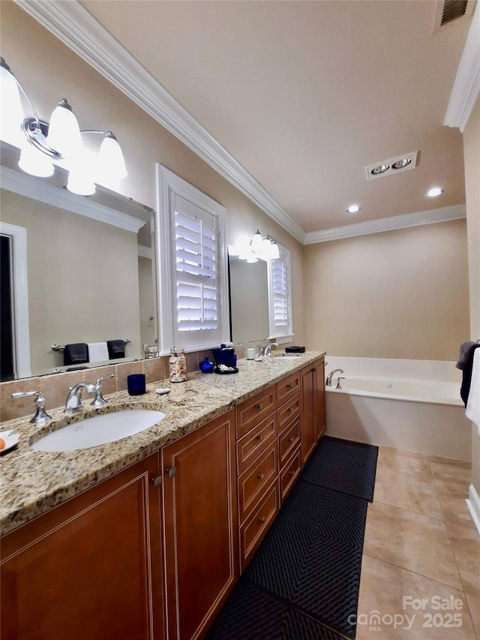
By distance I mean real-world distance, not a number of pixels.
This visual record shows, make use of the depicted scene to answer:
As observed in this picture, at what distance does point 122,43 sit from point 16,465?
69.4 inches

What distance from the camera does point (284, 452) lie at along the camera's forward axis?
66.1 inches

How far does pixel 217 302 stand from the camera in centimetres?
197

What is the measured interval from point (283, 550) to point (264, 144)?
8.63 ft

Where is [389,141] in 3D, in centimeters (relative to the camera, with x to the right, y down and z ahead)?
(113, -135, 191)

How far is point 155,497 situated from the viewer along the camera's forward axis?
2.45 ft

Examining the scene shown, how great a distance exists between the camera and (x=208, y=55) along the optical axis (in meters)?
1.26

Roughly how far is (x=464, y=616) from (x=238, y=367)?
1597 mm

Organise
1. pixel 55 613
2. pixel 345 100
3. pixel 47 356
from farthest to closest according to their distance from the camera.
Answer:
pixel 345 100 > pixel 47 356 > pixel 55 613

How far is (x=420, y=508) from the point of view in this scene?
169cm

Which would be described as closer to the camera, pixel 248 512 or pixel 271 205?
pixel 248 512

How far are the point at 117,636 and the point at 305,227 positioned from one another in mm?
3877

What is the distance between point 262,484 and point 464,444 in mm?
2044

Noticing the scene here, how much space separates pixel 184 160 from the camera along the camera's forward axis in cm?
172

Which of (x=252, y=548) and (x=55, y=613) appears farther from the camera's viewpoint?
(x=252, y=548)

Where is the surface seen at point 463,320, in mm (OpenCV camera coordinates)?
(2711, 0, 3070)

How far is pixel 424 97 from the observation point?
5.02ft

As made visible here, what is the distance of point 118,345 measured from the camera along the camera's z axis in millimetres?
1257

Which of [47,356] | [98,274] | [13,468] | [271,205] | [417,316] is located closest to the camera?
[13,468]

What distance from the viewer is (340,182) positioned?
247 centimetres

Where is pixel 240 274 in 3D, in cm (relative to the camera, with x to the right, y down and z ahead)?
(0, -41, 232)

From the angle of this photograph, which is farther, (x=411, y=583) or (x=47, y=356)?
(x=411, y=583)

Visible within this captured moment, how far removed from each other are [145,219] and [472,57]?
6.19 feet
